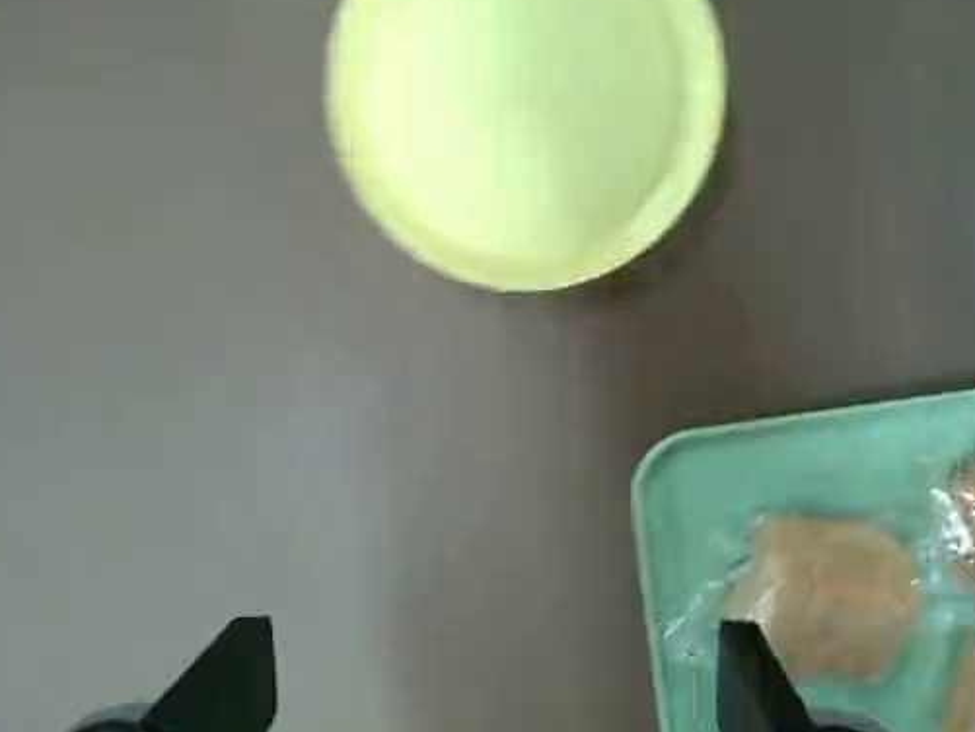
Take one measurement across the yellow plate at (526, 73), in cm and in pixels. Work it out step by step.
Actual size: about 19.1 cm
Opposite edges: (325, 99), (724, 99)
Apparent size = 724 - 325 = 399 px
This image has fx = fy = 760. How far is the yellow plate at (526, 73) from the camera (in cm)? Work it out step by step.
Depth = focal length * actual size / apparent size = 760 * 19.1 / 399 = 36.4 cm
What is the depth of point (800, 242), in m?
0.39
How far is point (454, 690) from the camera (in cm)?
43.2
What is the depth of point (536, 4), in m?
0.36
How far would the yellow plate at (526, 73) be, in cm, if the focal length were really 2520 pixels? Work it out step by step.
Depth = focal length * actual size / apparent size = 2520 * 19.1 / 399 = 120.6 cm
